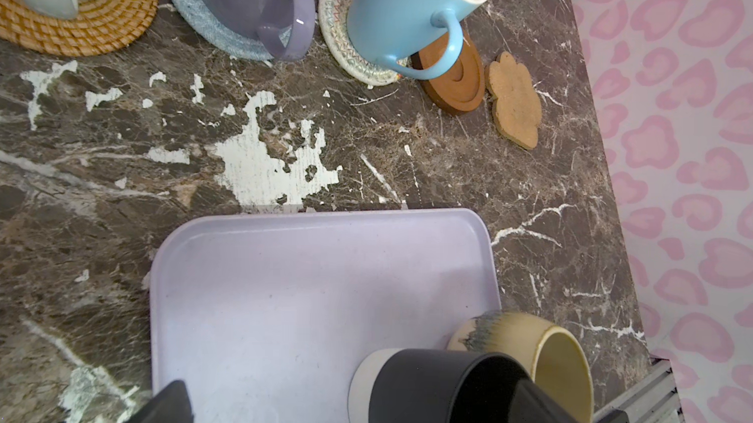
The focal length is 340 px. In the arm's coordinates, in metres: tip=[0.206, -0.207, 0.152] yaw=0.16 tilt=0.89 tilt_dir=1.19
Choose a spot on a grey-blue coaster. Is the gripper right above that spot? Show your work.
Grey-blue coaster: at (202, 24)
Going straight down, the gripper lands at: (222, 350)
Error right in the image ≈ -0.034 m
Error up in the image ≈ 0.205 m
Image right, in the arm's axes = (cos(yaw), sin(yaw)) = (cos(0.16), sin(0.16)) = (0.987, 0.159)
Image up, in the arm's axes = (-sin(yaw), cos(yaw)) = (-0.159, 0.987)
Move = error right · image right + error up · image up = -0.034 · (0.987, 0.159) + 0.205 · (-0.159, 0.987) = (-0.066, 0.197) m
New position = tip + move = (0.206, -0.207) + (-0.066, 0.197) = (0.140, -0.010) m
Length of the move = √((-0.066)² + 0.197²) = 0.208 m
Lined up (within 0.02 m)? 0.208 ≥ 0.02, so no
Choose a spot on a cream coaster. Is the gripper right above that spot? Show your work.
Cream coaster: at (337, 29)
Going straight down, the gripper lands at: (222, 350)
Error right in the image ≈ 0.074 m
Error up in the image ≈ 0.250 m
Image right, in the arm's axes = (cos(yaw), sin(yaw)) = (cos(0.16), sin(0.16)) = (0.987, 0.159)
Image up, in the arm's axes = (-sin(yaw), cos(yaw)) = (-0.159, 0.987)
Move = error right · image right + error up · image up = 0.074 · (0.987, 0.159) + 0.250 · (-0.159, 0.987) = (0.033, 0.259) m
New position = tip + move = (0.206, -0.207) + (0.033, 0.259) = (0.239, 0.052) m
Length of the move = √(0.033² + 0.259²) = 0.261 m
Lined up (within 0.02 m)? 0.261 ≥ 0.02, so no
